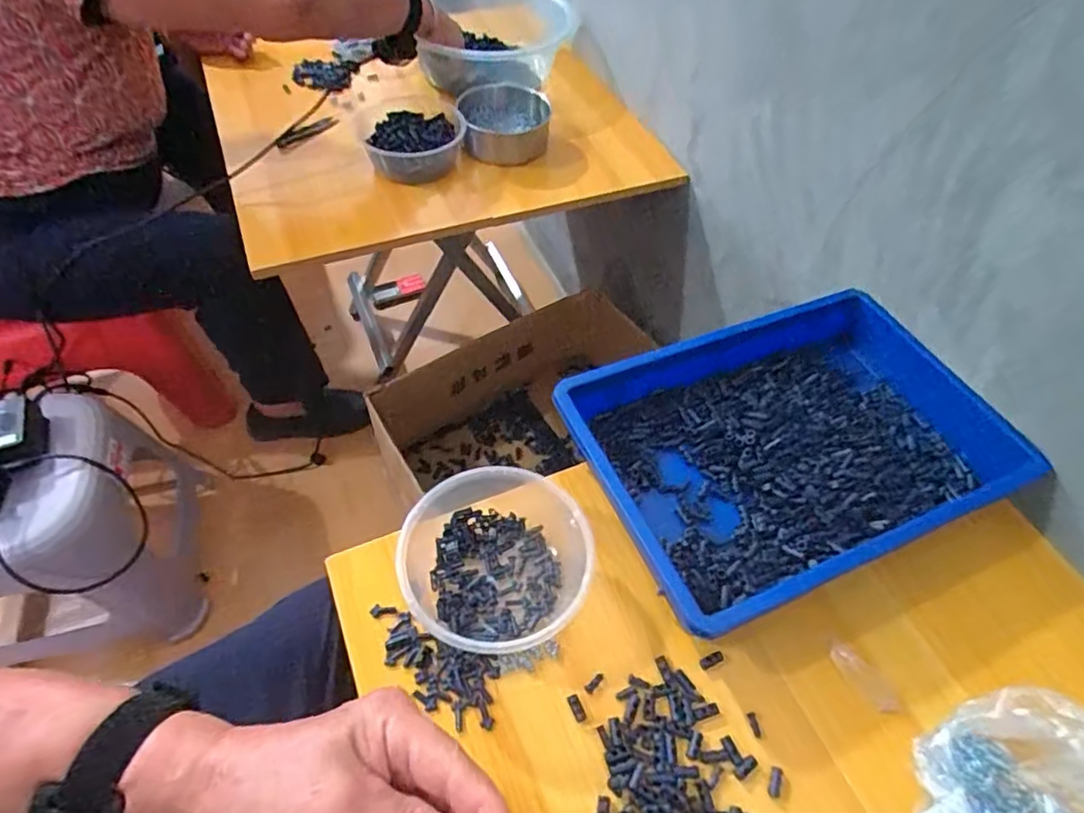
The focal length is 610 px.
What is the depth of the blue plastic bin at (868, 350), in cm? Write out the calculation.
Endpoints: (634, 546), (966, 383)
Actual size ≈ 33.3 cm
Size in pixels = √((966 - 634)² + (546 - 383)²) = 370 px
Depth = focal length × actual size / size in pixels = 610 × 33.3 / 370 = 54.9 cm
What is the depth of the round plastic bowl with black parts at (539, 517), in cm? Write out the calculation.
Endpoints: (395, 560), (595, 560)
Actual size ≈ 15.6 cm
Size in pixels = 595 - 395 = 200 px
Depth = focal length × actual size / size in pixels = 610 × 15.6 / 200 = 47.6 cm
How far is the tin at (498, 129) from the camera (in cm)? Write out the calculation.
Endpoints: (457, 109), (551, 109)
Actual size ≈ 13.5 cm
Size in pixels = 551 - 457 = 94 px
Depth = focal length × actual size / size in pixels = 610 × 13.5 / 94 = 87.6 cm
